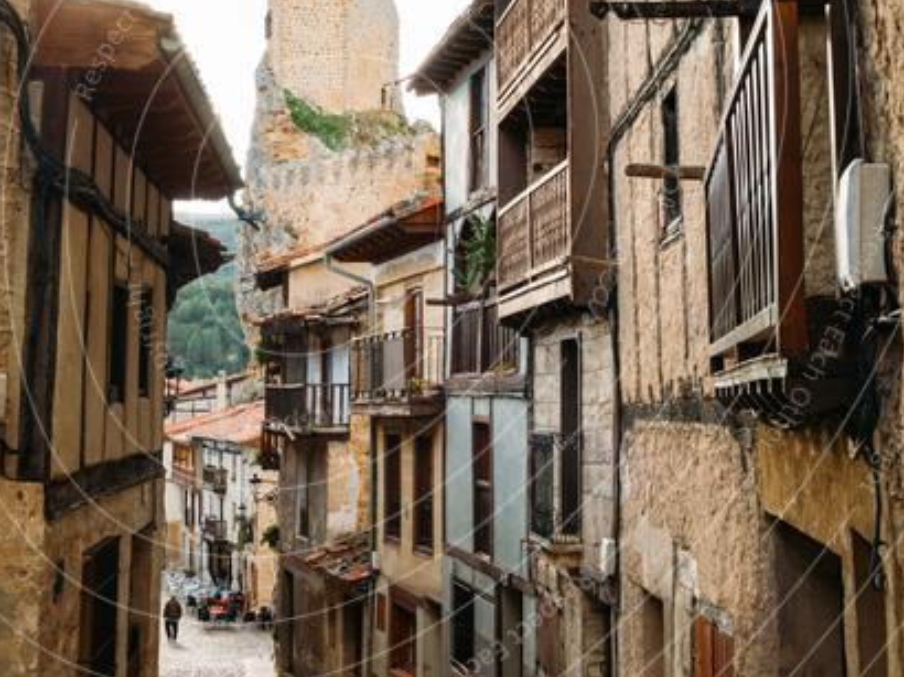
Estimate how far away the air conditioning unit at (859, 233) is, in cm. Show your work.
Opposite edges: (861, 159), (861, 290)
Physical size ≈ 37.4 cm
Apparent size = 290 - 159 = 131 px
Focal length ≈ 1230 px
Distance = focal length * physical size / apparent size = 1230 * 37.4 / 131 = 351.2 cm
